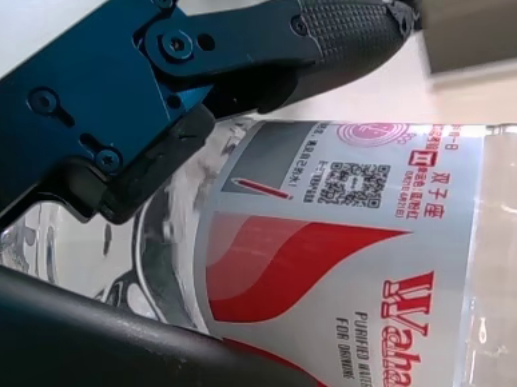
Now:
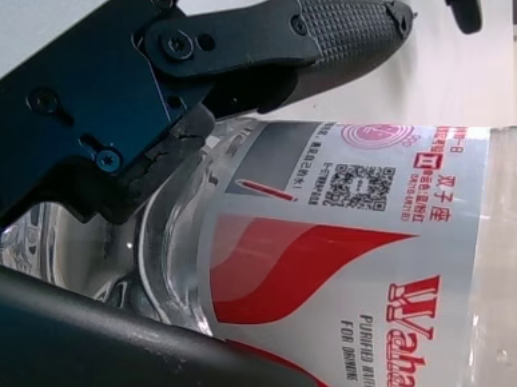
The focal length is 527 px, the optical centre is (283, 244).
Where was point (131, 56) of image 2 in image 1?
on the gripper
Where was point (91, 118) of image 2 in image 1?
on the gripper
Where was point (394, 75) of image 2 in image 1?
hidden
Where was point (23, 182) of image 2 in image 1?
on the gripper
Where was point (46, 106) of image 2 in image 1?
on the gripper
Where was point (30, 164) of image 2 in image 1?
on the gripper
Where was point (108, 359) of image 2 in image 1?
on the gripper
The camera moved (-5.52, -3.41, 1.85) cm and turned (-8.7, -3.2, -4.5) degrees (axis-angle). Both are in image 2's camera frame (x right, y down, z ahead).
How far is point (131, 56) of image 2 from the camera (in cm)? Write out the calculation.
In image 1: it moves with the camera, so can't triangulate
Estimated depth ≈ 7.9 cm
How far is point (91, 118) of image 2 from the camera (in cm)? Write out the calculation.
In image 1: it moves with the camera, so can't triangulate
Estimated depth ≈ 7.5 cm
